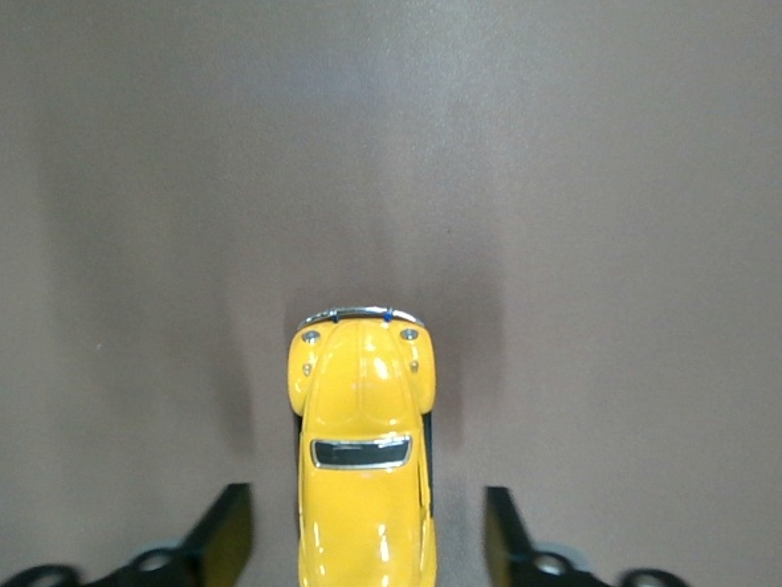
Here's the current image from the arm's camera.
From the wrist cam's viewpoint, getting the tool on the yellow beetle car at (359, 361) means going up.
